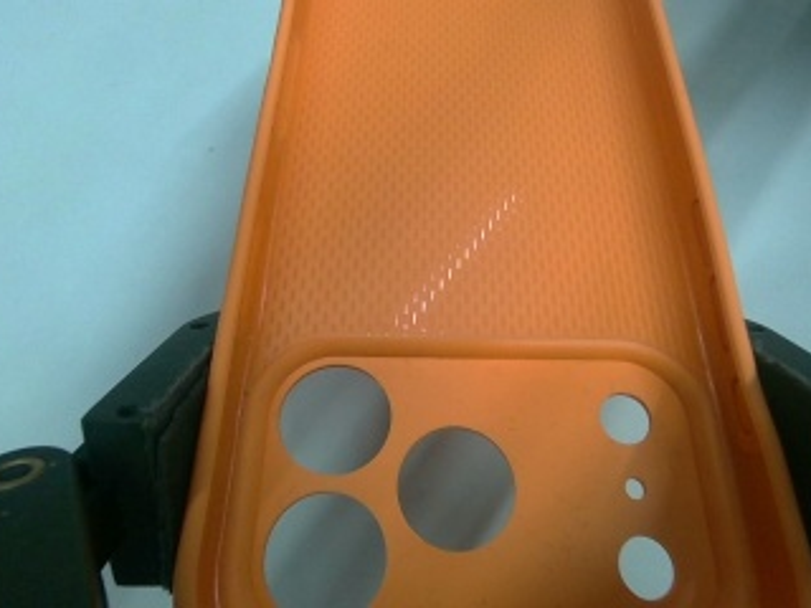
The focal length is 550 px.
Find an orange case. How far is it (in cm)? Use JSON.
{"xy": [482, 257], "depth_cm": 8.8}
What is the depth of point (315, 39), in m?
0.103
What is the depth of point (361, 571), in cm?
13.1
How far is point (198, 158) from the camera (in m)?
0.165
